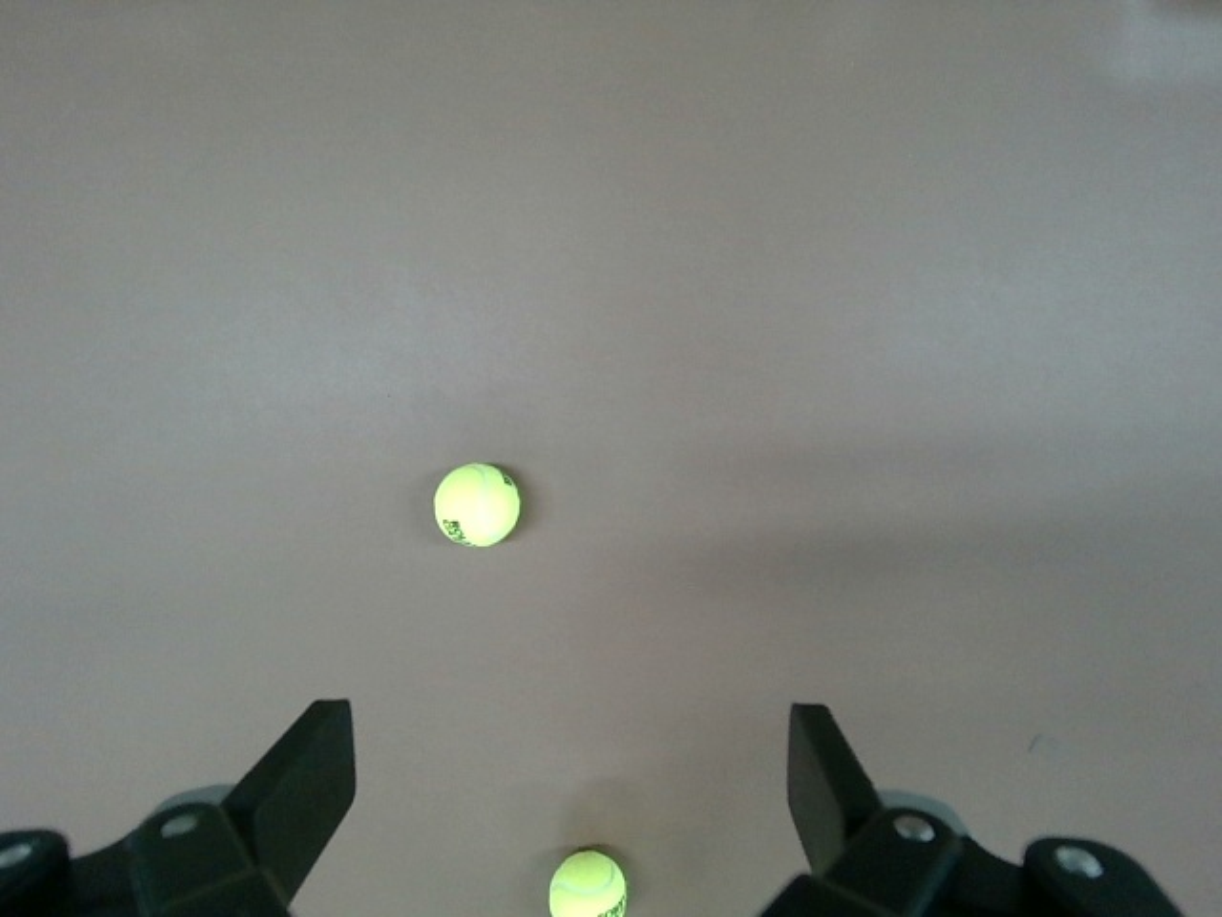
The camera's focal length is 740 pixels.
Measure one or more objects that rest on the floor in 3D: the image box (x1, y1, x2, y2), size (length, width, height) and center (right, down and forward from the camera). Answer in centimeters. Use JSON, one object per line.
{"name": "yellow tennis ball", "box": [435, 464, 519, 546], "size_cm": [6.3, 6.1, 5.7], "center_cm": [-10.7, 3.5, 61.0]}

